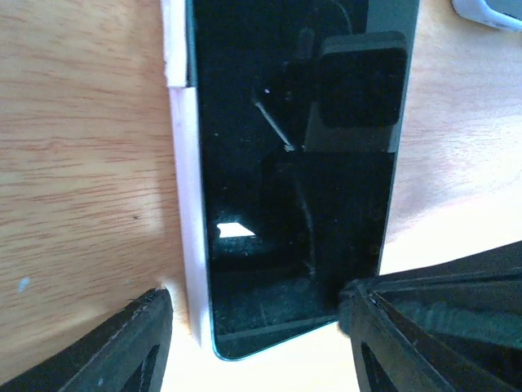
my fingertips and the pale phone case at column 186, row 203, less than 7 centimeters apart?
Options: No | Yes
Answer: Yes
